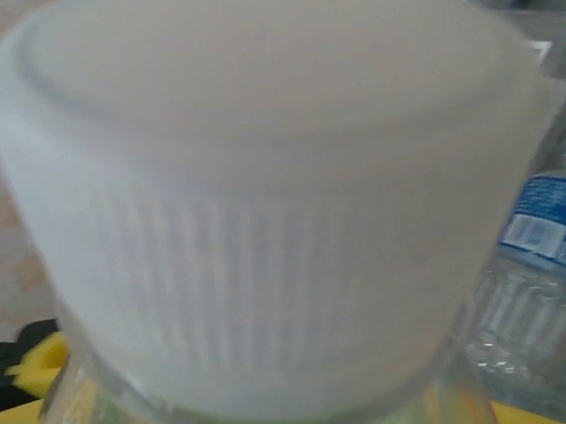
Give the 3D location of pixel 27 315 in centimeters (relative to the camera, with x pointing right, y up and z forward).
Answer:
(-36.9, -14.9, 62.0)

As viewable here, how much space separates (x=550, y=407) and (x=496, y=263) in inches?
3.81

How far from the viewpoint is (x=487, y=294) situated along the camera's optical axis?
274mm

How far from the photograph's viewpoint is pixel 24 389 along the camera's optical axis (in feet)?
0.449

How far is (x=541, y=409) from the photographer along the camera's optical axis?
11.02 inches

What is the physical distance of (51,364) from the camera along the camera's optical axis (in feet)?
0.483

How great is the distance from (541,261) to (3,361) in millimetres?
265

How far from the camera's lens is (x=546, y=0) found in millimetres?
372

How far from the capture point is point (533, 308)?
252mm

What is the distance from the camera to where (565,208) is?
252 mm

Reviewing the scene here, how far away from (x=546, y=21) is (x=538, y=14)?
0.010m

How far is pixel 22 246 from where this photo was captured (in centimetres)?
60.2

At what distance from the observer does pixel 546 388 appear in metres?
0.282

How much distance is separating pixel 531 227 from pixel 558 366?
0.316ft

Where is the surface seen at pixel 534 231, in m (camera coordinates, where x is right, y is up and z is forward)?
(0.143, -0.012, 0.258)

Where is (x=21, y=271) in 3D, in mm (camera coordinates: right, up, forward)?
(-369, -84, 606)

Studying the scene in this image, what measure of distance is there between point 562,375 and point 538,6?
287mm
